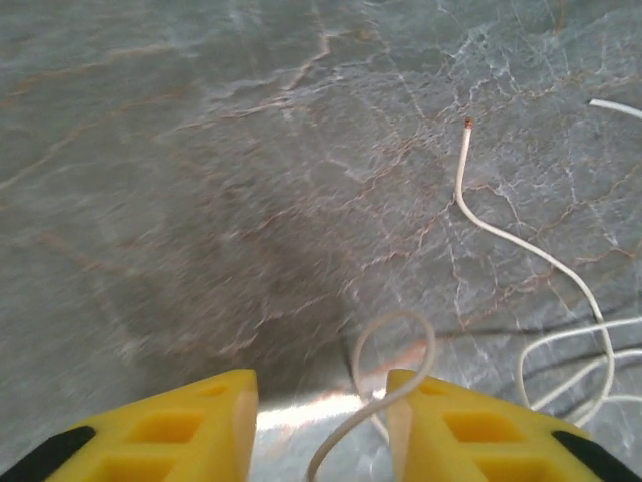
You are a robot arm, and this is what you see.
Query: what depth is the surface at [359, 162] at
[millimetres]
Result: 114
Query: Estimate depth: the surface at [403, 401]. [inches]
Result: 3.2
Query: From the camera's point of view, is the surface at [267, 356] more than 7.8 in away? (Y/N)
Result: N
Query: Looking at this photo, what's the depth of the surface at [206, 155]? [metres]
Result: 0.104
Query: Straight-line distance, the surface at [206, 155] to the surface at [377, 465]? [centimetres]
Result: 10.5
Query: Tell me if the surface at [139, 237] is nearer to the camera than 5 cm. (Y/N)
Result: N
